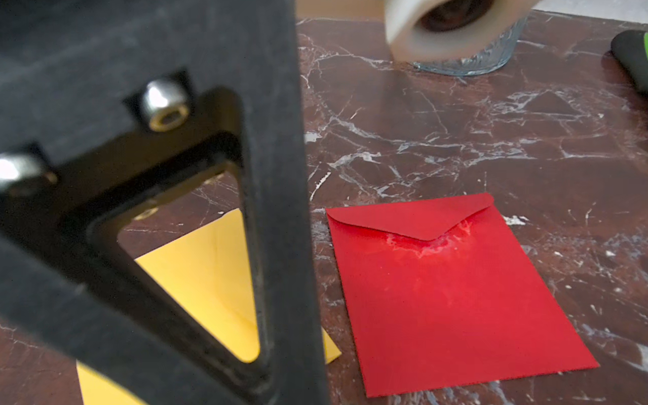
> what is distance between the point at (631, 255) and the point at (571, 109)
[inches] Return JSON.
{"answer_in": 6.2}
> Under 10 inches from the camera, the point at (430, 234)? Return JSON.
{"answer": true}
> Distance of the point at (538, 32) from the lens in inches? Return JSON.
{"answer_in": 17.4}
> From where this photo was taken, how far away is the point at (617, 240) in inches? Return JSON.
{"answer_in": 8.9}
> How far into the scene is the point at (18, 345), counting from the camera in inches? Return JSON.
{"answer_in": 6.1}
